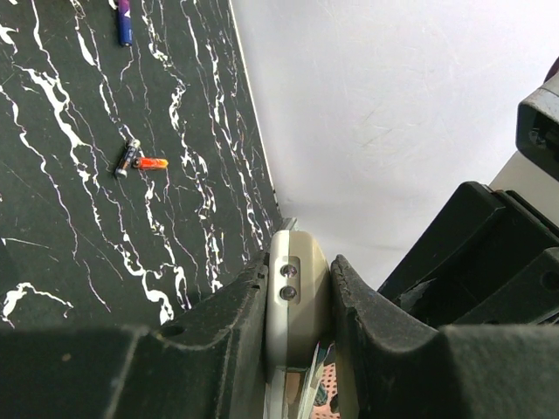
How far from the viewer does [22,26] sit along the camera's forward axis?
285mm

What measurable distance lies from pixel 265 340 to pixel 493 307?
11.0 centimetres

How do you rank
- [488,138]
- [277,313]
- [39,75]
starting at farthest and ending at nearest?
[488,138]
[39,75]
[277,313]

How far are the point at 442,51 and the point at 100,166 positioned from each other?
1.808 feet

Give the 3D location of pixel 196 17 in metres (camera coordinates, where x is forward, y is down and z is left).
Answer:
(0.518, -0.258, 0.110)

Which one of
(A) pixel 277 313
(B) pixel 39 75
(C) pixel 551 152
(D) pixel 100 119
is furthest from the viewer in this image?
(D) pixel 100 119

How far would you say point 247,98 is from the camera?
0.66 meters

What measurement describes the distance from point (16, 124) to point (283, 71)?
1.669 ft

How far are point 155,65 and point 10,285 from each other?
27.3cm

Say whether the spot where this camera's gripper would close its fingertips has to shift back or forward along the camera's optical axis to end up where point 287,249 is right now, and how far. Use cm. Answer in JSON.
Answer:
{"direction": "back", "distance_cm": 2.4}

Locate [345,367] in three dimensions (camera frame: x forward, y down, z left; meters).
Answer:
(0.086, 0.037, -0.015)

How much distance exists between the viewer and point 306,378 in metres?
0.11

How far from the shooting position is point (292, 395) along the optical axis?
11.4 cm

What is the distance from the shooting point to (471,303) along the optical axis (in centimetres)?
18.8

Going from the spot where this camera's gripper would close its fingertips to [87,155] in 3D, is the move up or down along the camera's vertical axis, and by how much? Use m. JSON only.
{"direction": "up", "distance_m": 0.064}

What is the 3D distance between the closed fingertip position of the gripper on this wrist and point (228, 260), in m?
0.41

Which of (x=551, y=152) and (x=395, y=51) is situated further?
(x=395, y=51)

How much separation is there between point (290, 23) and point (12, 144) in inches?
20.71

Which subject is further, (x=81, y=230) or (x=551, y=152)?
(x=81, y=230)

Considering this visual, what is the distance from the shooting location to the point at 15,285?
252 millimetres

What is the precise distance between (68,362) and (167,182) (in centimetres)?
41.2

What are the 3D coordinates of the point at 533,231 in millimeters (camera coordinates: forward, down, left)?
(162, 10, -115)

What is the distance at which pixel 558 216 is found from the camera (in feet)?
0.54

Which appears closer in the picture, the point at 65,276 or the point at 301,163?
the point at 65,276

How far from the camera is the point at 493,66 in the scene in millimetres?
593

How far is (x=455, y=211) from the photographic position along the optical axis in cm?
18.0

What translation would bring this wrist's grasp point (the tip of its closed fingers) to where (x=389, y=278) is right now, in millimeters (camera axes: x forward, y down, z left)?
(41, 16, -48)
